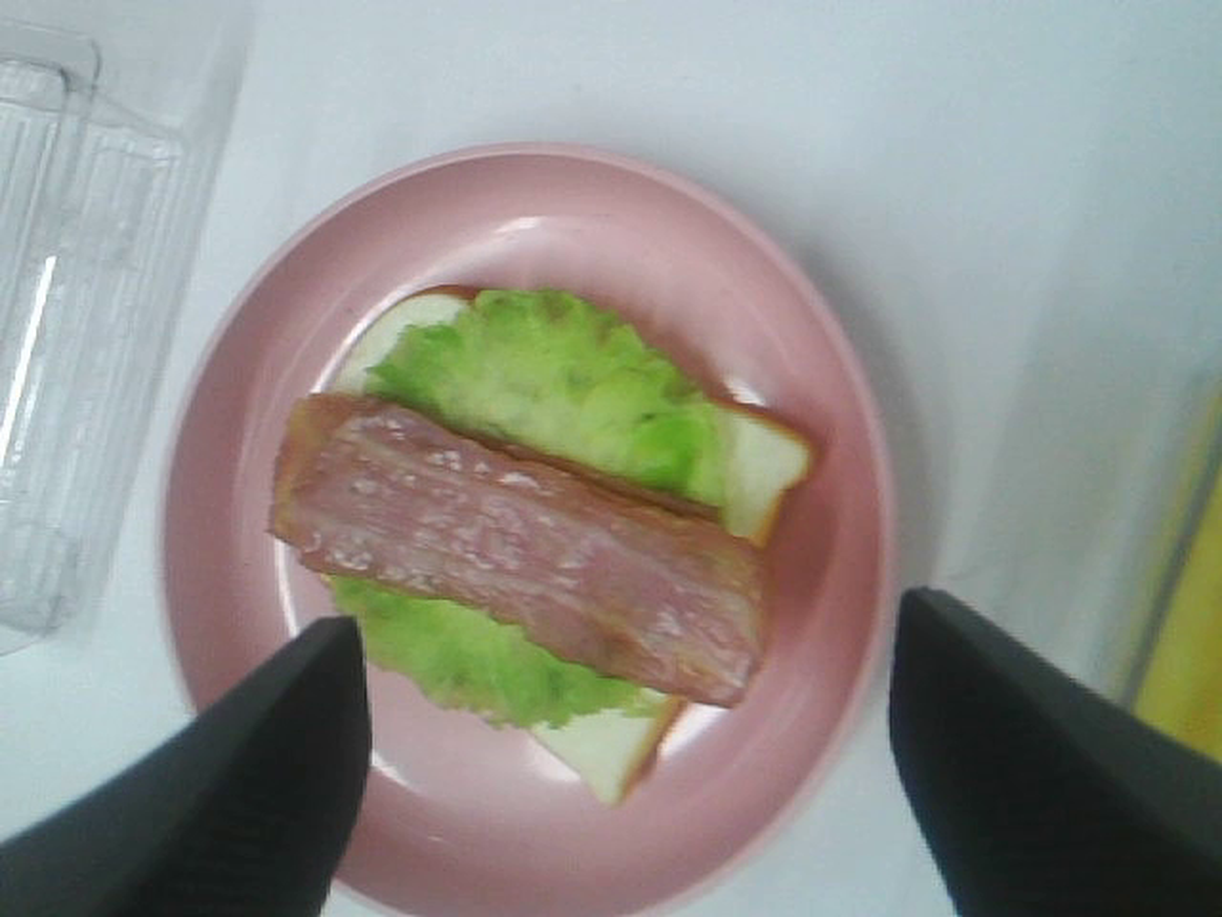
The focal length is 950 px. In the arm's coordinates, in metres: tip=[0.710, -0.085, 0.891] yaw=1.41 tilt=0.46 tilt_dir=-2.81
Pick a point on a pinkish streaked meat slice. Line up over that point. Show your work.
Pinkish streaked meat slice: pixel (638, 591)
Spot straight below the gripper: (707, 573)
Offset right in the picture ≈ -0.017 m
Offset up in the picture ≈ -0.005 m
Picture right, in the arm's axes = (cos(yaw), sin(yaw)) = (cos(1.41), sin(1.41)) = (0.160, 0.987)
Picture up, in the arm's axes = (-sin(yaw), cos(yaw)) = (-0.987, 0.160)
Move = offset right · picture right + offset up · picture up = -0.017 · (0.160, 0.987) + (-0.005) · (-0.987, 0.160) = (0.002, -0.018) m
New position = tip + move = (0.710, -0.085) + (0.002, -0.018) = (0.712, -0.103) m
Distance to move = √(0.002² + (-0.018)²) = 0.018 m
Already lined up (within 0.02 m)? 0.018 < 0.02, so yes
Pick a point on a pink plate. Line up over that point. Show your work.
Pink plate: pixel (478, 826)
Spot straight below the gripper: (707, 573)
Offset right in the picture ≈ -0.069 m
Offset up in the picture ≈ -0.076 m
Picture right, in the arm's axes = (cos(yaw), sin(yaw)) = (cos(1.41), sin(1.41)) = (0.160, 0.987)
Picture up, in the arm's axes = (-sin(yaw), cos(yaw)) = (-0.987, 0.160)
Move = offset right · picture right + offset up · picture up = -0.069 · (0.160, 0.987) + (-0.076) · (-0.987, 0.160) = (0.064, -0.080) m
New position = tip + move = (0.710, -0.085) + (0.064, -0.080) = (0.774, -0.165) m
Distance to move = √(0.064² + (-0.080)²) = 0.102 m
Already lined up (within 0.02 m)? 0.102 ≥ 0.02, so no
